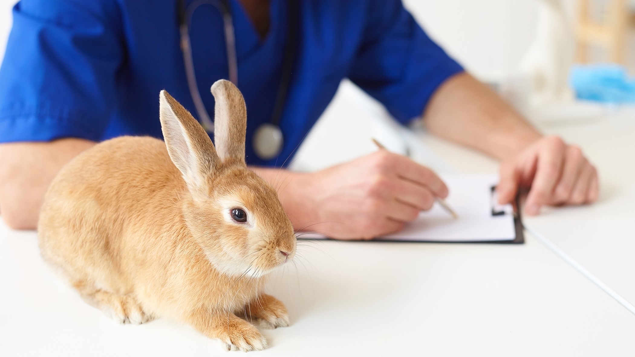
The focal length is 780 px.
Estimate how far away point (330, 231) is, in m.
0.702
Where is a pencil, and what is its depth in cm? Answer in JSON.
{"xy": [435, 198], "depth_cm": 73.8}
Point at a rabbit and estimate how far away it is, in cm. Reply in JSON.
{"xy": [173, 227], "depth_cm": 53.4}
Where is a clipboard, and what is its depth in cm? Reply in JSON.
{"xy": [470, 216], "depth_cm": 74.7}
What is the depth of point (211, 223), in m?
0.526
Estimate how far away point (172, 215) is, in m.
0.538
